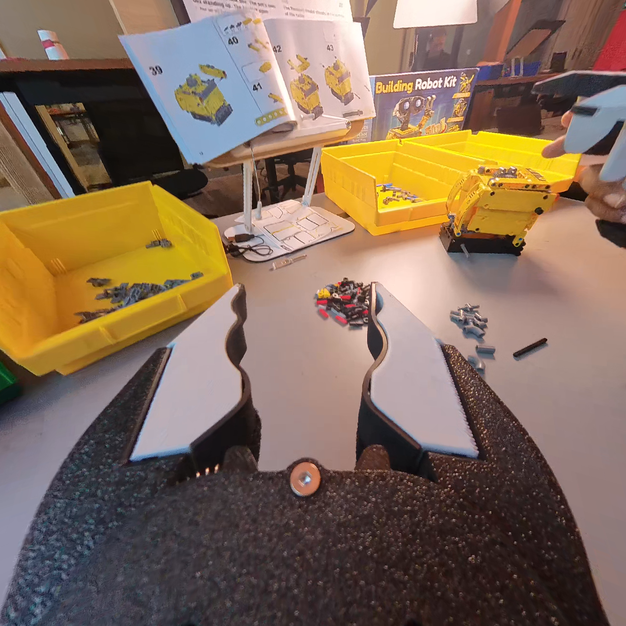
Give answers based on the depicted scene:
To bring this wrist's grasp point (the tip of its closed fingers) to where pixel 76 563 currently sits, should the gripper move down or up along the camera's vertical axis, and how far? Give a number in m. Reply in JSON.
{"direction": "down", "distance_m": 0.057}

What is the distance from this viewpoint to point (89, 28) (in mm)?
2407

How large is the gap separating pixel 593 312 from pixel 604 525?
0.243m

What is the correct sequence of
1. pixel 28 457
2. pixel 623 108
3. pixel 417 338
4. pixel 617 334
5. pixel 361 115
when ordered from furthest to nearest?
pixel 361 115 > pixel 617 334 > pixel 28 457 > pixel 623 108 > pixel 417 338

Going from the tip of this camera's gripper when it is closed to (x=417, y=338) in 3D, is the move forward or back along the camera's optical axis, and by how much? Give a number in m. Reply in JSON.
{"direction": "back", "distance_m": 0.057}

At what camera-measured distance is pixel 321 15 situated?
0.395 metres

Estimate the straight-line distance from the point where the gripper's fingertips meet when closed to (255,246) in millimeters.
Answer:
328

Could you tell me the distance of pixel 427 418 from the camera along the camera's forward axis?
0.224 ft

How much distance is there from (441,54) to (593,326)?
2.239 feet

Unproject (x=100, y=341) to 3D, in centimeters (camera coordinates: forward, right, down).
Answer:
(26.4, -21.4, 2.8)

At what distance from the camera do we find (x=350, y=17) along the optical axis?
1.387 ft

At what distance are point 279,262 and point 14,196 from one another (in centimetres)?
457.9

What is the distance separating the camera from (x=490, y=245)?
410 millimetres

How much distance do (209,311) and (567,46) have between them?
618.0 cm

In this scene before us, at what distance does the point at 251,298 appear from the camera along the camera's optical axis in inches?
14.33

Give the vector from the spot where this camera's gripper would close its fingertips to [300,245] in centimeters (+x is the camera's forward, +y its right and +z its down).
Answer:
(30.8, -2.3, -10.4)

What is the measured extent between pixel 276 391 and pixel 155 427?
19.2cm

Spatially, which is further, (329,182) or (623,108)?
(329,182)

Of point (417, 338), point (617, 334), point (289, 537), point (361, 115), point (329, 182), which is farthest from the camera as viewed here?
point (329, 182)

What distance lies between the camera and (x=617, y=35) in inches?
26.58

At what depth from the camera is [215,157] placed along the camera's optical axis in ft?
1.092

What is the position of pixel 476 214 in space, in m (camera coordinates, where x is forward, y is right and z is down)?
(0.375, 0.233, -0.141)

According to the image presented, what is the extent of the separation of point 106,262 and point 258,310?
1.031 feet

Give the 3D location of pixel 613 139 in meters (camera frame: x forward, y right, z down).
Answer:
(0.244, 0.279, -0.161)

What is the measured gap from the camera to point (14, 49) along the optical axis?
2258mm

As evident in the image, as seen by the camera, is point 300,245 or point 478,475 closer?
point 478,475

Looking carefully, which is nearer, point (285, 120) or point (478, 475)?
point (478, 475)
